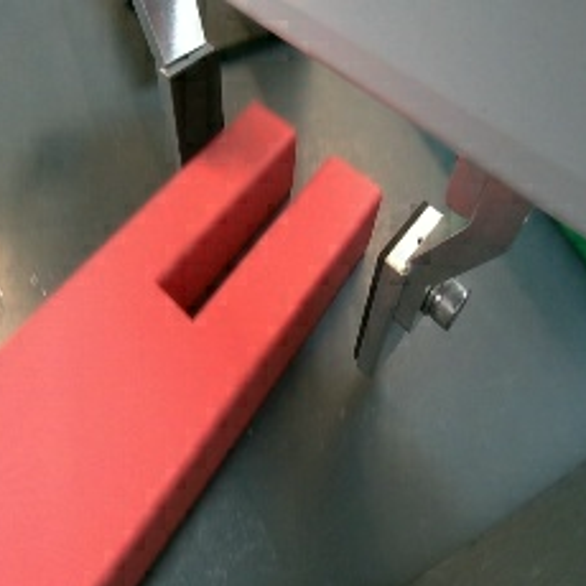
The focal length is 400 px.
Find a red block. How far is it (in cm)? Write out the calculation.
Position in the image: (72, 459)
Endpoints: (36, 317), (227, 448)
Apparent span = sqrt((227 - 36)^2 + (448 - 317)^2) = 232 px
Actual span ≈ 6.5 cm
Distance from the camera = focal length * actual span / apparent span = 400 * 6.5 / 232 = 11.2 cm
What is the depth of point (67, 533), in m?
0.095
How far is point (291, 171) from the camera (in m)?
0.169
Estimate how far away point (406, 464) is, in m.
0.128
